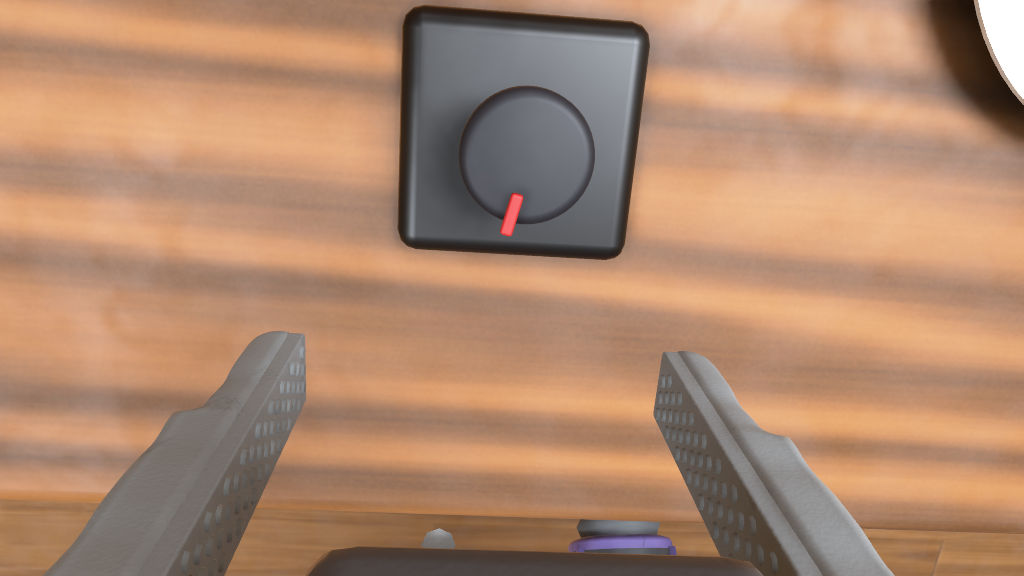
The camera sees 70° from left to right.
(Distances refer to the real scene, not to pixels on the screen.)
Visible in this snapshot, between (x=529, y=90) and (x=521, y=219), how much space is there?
41mm

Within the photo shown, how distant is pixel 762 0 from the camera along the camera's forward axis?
0.26 meters

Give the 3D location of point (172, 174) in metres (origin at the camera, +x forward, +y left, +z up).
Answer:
(0.274, 0.128, 0.043)

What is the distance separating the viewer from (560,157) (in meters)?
0.23

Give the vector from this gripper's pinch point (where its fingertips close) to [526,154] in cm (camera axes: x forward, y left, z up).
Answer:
(6.2, -1.1, 6.2)

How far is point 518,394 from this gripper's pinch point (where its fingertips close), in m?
0.14

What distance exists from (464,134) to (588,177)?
42 mm

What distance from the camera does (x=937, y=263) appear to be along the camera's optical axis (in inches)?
11.79

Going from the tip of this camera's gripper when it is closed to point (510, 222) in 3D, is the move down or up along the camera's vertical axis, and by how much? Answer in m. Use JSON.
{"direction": "up", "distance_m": 0.041}

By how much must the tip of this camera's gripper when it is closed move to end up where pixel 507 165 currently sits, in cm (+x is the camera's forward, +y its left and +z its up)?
(6.3, -0.5, 5.9)

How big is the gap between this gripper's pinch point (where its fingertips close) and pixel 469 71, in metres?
0.13

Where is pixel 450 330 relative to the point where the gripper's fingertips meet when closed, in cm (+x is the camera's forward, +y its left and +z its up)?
(13.2, 1.9, 0.3)

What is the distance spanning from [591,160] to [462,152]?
4.1 centimetres

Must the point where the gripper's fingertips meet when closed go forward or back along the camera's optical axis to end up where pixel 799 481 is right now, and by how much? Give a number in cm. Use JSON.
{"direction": "back", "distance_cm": 5.0}

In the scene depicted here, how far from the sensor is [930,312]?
1.005ft

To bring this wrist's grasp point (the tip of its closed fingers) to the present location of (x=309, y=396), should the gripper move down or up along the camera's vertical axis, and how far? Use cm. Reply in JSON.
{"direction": "down", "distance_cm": 2.6}

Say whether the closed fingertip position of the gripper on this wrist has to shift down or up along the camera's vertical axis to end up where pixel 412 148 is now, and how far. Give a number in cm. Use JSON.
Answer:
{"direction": "up", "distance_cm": 7.1}

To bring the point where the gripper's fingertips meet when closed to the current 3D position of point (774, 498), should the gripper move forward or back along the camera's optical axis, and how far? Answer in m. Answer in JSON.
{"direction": "back", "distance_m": 0.054}

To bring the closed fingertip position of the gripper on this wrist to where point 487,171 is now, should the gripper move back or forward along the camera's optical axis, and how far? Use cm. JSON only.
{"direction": "forward", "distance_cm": 6.3}

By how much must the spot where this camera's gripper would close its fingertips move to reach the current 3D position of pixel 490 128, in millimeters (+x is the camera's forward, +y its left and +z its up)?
(59, 0, 70)
